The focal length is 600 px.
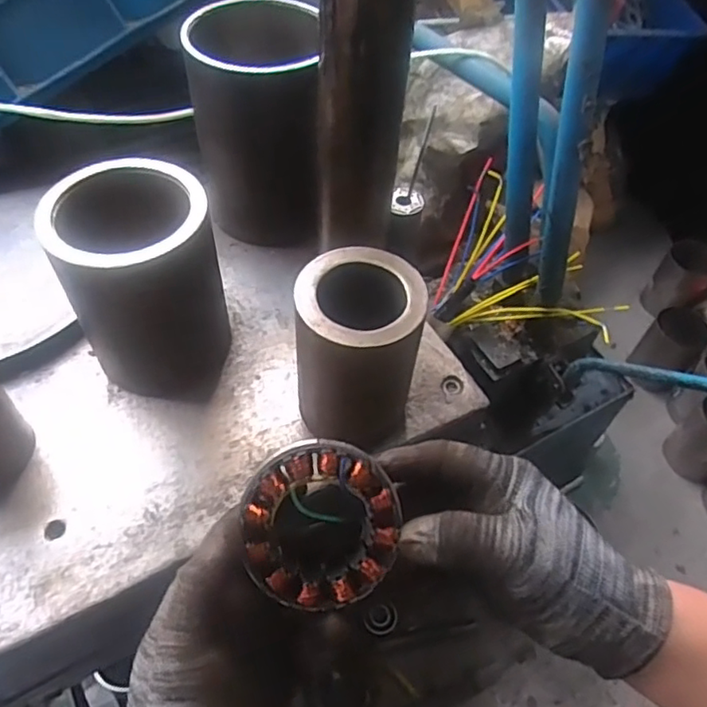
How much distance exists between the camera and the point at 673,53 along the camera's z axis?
1.09m

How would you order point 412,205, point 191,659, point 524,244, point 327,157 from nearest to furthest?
1. point 191,659
2. point 327,157
3. point 412,205
4. point 524,244

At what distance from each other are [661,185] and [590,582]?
1.28 meters

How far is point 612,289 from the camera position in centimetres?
124.6

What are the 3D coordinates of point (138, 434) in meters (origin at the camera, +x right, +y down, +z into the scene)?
(-0.170, 0.064, 0.474)

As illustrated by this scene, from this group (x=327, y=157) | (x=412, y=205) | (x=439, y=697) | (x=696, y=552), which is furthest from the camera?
(x=696, y=552)

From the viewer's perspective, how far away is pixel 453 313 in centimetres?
64.9

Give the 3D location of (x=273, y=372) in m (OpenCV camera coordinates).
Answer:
(-0.069, 0.016, 0.515)

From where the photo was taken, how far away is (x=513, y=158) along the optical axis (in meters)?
0.57

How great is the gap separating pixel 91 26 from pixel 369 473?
0.52 metres

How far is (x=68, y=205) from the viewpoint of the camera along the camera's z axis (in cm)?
40.5

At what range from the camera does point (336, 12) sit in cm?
37.5

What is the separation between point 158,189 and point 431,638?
26.05 inches

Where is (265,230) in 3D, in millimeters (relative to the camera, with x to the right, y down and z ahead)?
(-86, -120, 581)

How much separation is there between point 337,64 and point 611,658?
0.39 metres

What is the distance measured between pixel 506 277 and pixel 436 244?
10.4 centimetres

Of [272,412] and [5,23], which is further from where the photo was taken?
[5,23]

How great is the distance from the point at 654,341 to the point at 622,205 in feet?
1.47

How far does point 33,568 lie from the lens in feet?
1.34

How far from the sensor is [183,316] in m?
0.44

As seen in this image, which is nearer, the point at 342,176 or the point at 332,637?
the point at 332,637

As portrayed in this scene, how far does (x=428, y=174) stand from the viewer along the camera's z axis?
711mm

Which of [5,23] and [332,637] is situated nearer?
[332,637]
